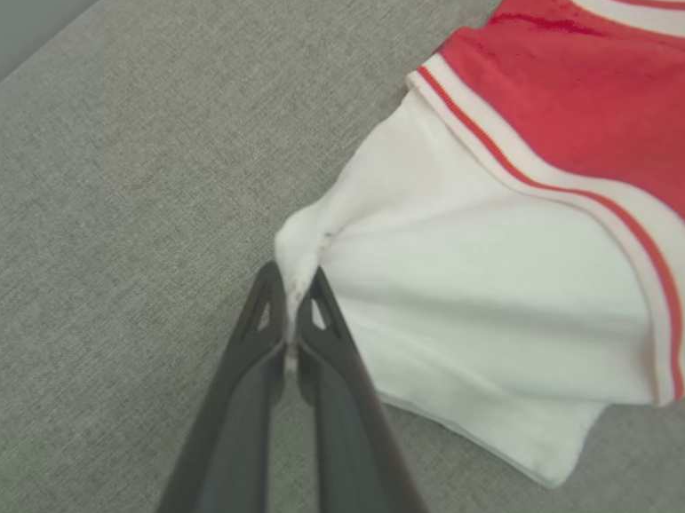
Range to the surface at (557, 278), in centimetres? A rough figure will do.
Close to 14 cm.
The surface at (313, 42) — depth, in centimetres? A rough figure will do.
It's roughly 18 cm from the lens.
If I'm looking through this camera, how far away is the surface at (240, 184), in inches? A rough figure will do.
That's 6 in.
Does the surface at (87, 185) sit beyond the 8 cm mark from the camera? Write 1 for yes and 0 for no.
1
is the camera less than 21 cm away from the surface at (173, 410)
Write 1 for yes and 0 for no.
1
